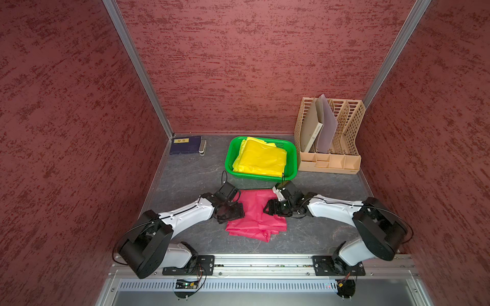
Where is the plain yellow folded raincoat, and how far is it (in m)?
(256, 156), 1.020 m
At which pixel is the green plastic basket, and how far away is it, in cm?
(285, 143), 106.5 cm
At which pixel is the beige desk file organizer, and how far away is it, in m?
(344, 157), 1.010 m
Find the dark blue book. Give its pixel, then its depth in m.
(186, 144), 1.153 m
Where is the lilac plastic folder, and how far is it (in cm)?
(329, 125), 95.0 cm
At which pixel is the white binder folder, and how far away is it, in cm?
(308, 135), 96.7 cm
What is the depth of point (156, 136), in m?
1.101
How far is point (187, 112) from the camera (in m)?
1.134
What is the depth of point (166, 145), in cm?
122.7
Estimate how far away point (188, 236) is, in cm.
83.0
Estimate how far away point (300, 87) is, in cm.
99.6
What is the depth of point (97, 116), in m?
0.673
